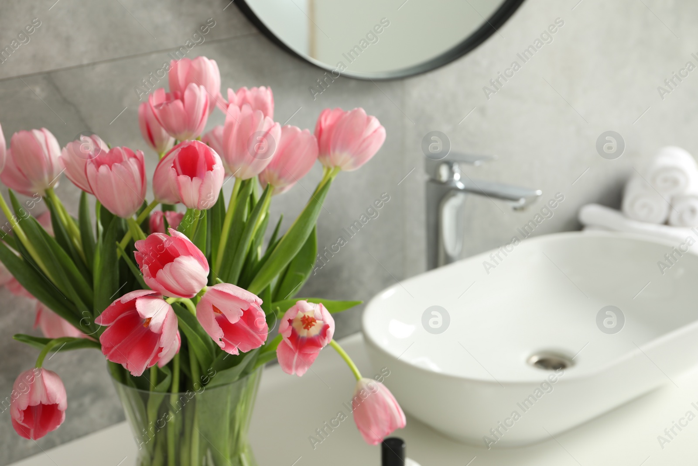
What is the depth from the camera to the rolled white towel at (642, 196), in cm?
125.5
